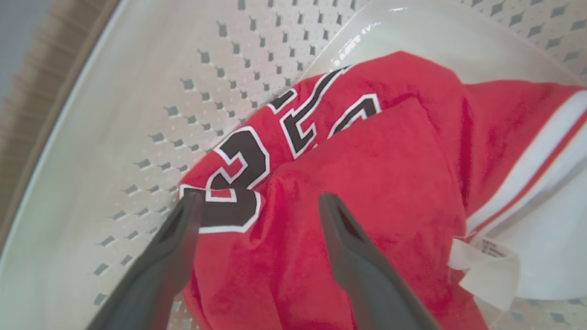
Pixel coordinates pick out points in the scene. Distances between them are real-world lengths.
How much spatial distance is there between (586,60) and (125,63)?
191 millimetres

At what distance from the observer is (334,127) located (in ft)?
0.577

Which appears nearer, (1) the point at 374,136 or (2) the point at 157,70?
(2) the point at 157,70

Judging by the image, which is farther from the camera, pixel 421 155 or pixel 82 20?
pixel 421 155

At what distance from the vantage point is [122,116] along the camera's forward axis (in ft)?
0.336

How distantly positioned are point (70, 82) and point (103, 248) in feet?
0.285

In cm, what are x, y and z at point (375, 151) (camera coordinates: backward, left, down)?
(-16.2, -4.4, -0.7)

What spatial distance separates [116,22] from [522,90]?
0.599ft

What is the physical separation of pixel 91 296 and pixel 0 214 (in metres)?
0.072

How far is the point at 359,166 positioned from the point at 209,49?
95 mm

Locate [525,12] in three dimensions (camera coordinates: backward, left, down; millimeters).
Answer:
(-135, -103, -68)

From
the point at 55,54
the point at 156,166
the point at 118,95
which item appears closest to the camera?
the point at 55,54

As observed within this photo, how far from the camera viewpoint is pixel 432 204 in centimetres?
16.0

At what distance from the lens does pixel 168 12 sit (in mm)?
92

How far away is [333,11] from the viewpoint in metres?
0.169

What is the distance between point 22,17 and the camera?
24.6 cm

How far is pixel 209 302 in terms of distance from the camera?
0.477ft

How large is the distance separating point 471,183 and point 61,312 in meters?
0.203

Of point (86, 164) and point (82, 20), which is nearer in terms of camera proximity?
point (82, 20)

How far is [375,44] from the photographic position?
0.195 m

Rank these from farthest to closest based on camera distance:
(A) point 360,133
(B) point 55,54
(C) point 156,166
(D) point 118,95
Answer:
(A) point 360,133
(C) point 156,166
(D) point 118,95
(B) point 55,54

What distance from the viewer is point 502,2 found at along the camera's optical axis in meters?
0.136

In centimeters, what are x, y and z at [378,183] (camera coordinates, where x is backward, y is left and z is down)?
(-16.1, -4.5, 1.0)
